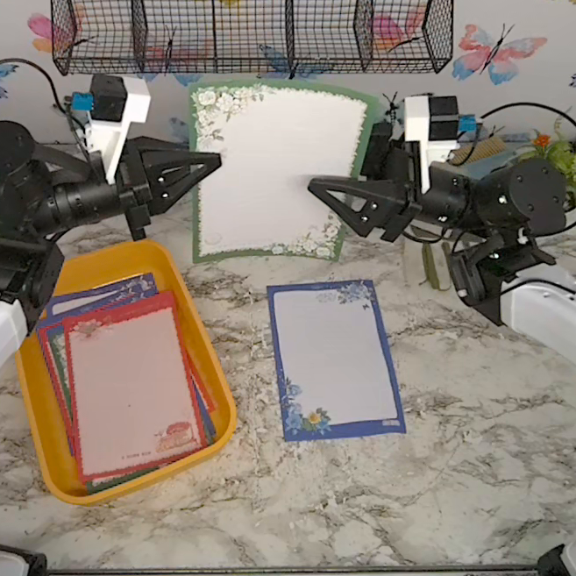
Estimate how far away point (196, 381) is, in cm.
93.3
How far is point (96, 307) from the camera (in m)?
1.01
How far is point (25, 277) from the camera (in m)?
0.55
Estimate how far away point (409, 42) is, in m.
1.11
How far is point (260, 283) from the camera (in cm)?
105.2
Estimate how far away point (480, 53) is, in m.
1.12
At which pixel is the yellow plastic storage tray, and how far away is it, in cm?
(145, 259), 99.3 cm
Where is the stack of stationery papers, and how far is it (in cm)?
(119, 342), 97.3 cm
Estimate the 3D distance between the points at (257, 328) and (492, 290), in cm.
43.5
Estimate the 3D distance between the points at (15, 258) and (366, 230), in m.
0.33
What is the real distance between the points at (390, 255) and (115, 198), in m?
0.60
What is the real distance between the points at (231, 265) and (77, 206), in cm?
50.1
